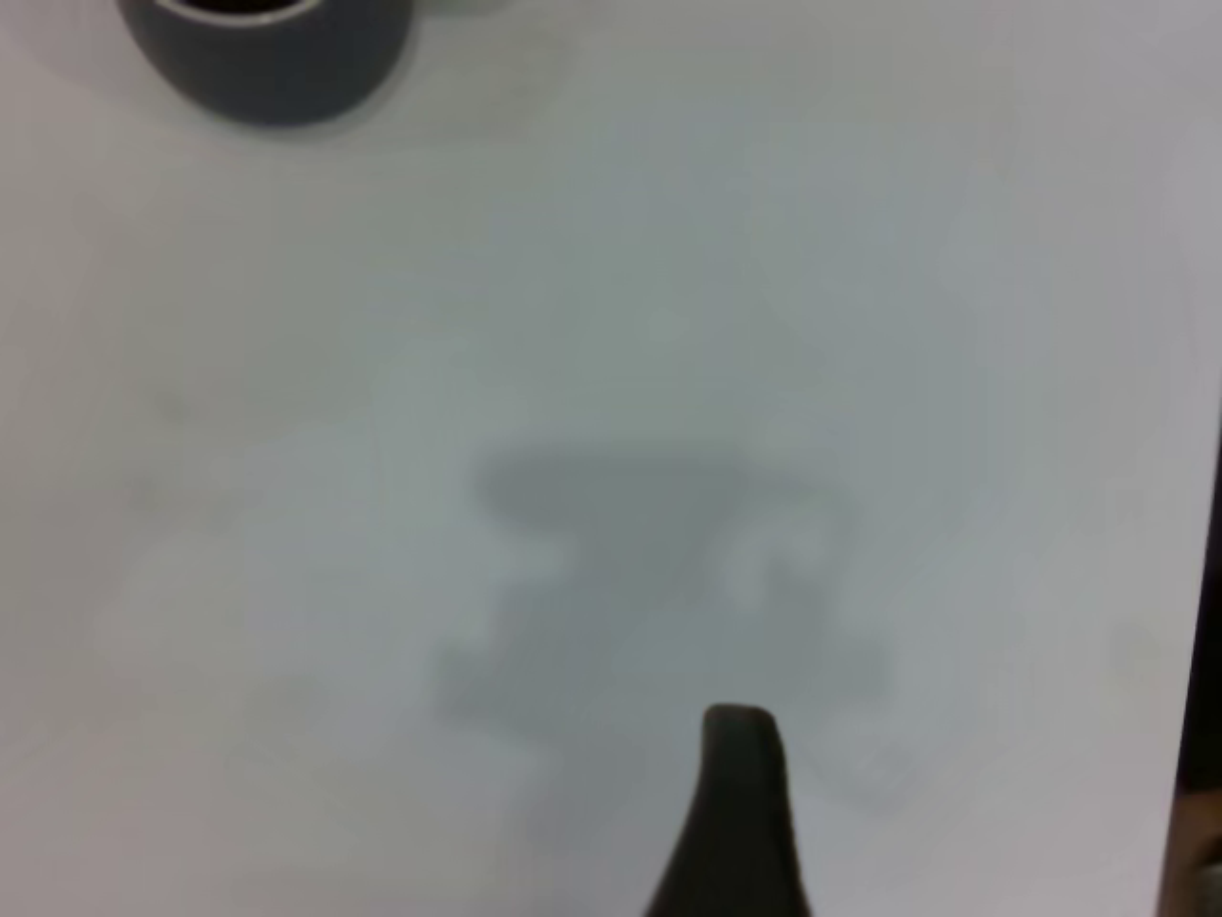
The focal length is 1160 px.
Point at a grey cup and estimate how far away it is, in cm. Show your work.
Pixel: (264, 62)
Opposite edges: (151, 63), (396, 63)
Apparent span = 396 − 151 = 245 px
Real span ≈ 8.4 cm
Depth = focal length × real span / apparent span = 1160 × 8.4 / 245 = 39.8 cm
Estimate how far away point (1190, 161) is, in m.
0.47
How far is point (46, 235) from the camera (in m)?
0.41
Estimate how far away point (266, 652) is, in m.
0.41
